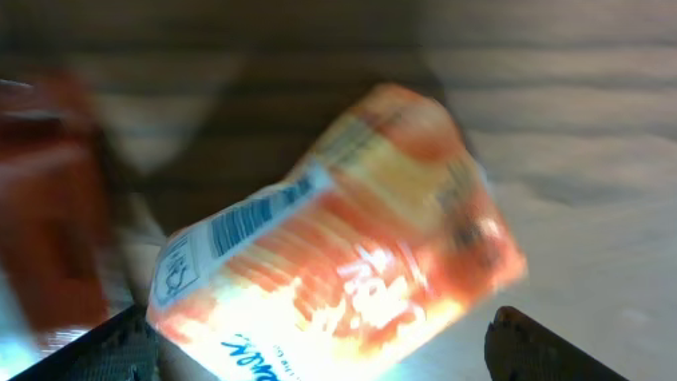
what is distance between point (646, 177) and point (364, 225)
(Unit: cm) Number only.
10.8
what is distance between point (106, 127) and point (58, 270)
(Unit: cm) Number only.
3.4
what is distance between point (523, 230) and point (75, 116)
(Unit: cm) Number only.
12.7
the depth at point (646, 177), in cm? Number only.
14.1
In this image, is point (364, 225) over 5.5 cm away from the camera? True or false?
True
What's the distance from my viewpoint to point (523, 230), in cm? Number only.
13.8
